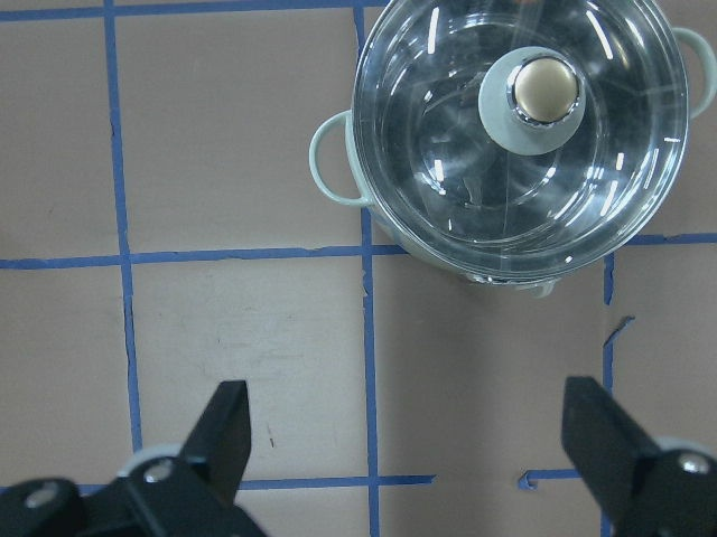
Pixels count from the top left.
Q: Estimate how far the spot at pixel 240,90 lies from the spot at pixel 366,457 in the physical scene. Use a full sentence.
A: A straight line from the spot at pixel 366,457 to the spot at pixel 240,90 would be 15 in long.
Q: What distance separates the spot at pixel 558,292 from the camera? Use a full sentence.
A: Relative to the camera, the spot at pixel 558,292 sits at a depth of 20 in.
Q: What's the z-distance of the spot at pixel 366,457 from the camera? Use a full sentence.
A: Measured from the camera, the spot at pixel 366,457 is 21 in away.
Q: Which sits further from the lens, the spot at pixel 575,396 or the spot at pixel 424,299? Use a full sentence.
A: Between the spot at pixel 575,396 and the spot at pixel 424,299, the one that lies farther from the camera is the spot at pixel 424,299.
